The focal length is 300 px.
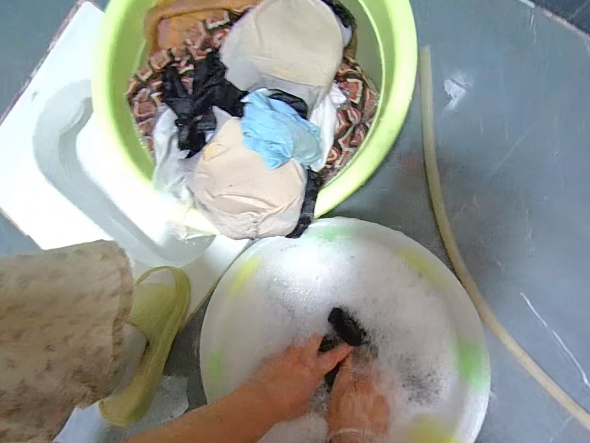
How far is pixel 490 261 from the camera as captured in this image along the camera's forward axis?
472 mm

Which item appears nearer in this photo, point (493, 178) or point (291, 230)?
point (291, 230)

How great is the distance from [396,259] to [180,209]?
0.283 metres

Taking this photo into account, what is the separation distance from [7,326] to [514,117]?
0.679m

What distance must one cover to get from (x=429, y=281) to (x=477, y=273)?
13.6 centimetres

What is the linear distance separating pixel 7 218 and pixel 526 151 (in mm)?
944

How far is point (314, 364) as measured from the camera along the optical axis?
0.426 m

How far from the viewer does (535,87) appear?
473 mm

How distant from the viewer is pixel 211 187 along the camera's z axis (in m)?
0.374

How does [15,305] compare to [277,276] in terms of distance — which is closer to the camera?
[15,305]

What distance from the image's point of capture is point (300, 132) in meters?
0.352

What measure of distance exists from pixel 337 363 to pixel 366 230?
0.198m

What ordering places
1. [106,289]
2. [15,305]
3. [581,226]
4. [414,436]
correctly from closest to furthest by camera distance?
1. [15,305]
2. [106,289]
3. [414,436]
4. [581,226]

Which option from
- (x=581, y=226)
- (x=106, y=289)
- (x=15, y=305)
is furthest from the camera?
(x=581, y=226)

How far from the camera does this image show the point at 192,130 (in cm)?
40.9

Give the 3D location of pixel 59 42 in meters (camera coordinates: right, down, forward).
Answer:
(-0.470, -0.358, 0.609)

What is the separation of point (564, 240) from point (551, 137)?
15.7 centimetres

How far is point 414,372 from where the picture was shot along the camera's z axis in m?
0.414

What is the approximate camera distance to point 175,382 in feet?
1.686

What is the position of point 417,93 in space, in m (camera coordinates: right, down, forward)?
(0.192, -0.200, 0.478)

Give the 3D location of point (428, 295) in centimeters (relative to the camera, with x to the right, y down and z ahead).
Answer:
(17.5, 9.7, 40.1)

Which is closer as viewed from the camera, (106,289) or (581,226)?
(106,289)

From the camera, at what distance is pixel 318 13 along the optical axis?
1.251ft
